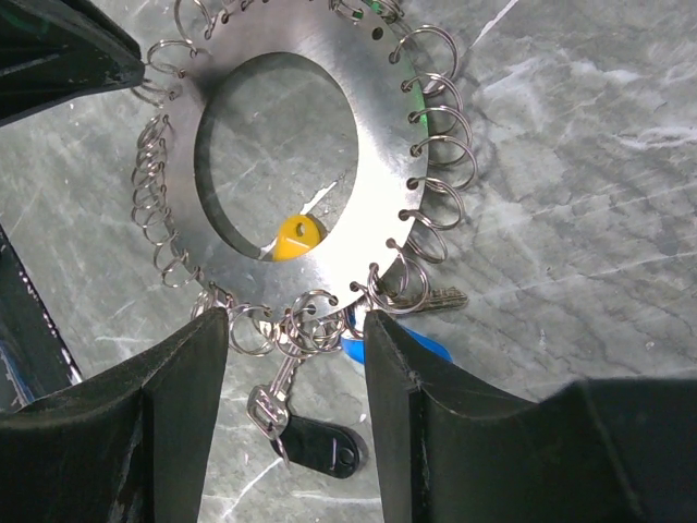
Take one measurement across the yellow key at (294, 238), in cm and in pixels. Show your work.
Actual span: about 1.6 cm
Edges: (285, 221), (302, 254)
Span in pixels = sqrt((302 - 285)^2 + (254 - 221)^2) = 37 px
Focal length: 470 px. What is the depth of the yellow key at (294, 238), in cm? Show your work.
Depth = focal length * actual span / span in pixels = 470 * 1.6 / 37 = 20.3 cm
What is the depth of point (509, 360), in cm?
16.9
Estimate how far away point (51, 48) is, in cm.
16.6
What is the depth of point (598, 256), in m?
0.151
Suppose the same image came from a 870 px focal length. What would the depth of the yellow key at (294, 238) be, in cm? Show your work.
Depth = focal length * actual span / span in pixels = 870 * 1.6 / 37 = 37.6 cm
